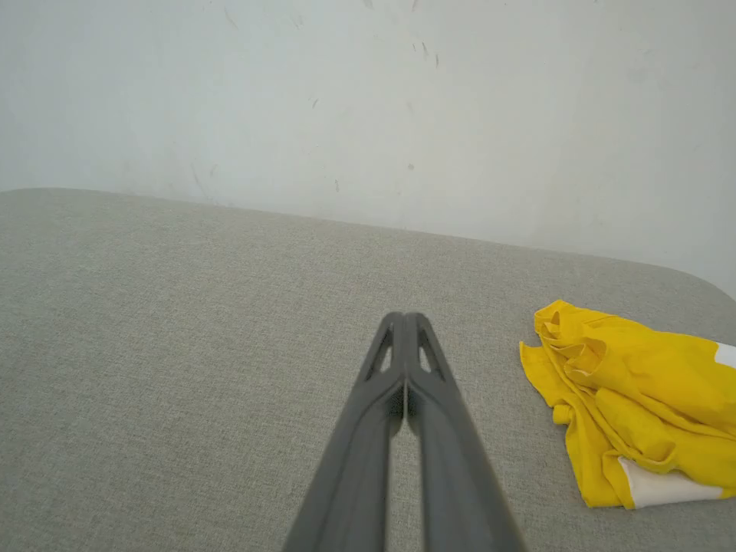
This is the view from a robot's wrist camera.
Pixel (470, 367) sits 29.0 cm from the camera.
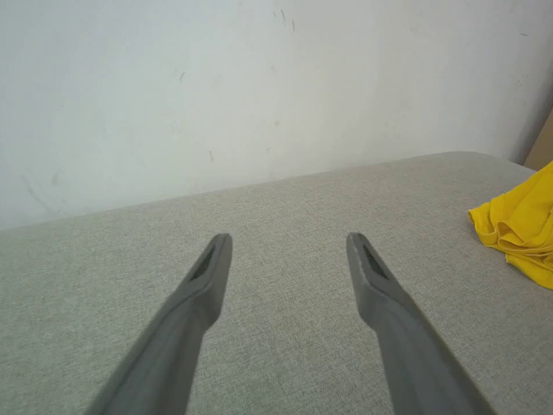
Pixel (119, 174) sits 45.3 cm from the camera.
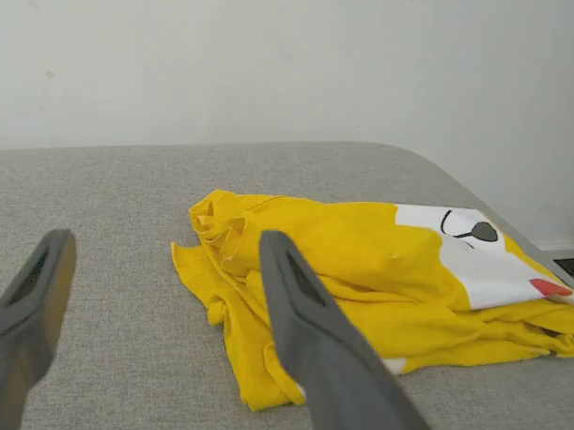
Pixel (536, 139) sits 79.5 cm from the camera.
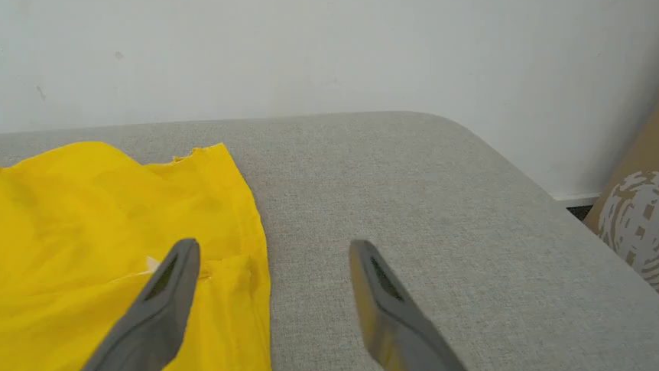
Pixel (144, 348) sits 6.9 cm from the camera.
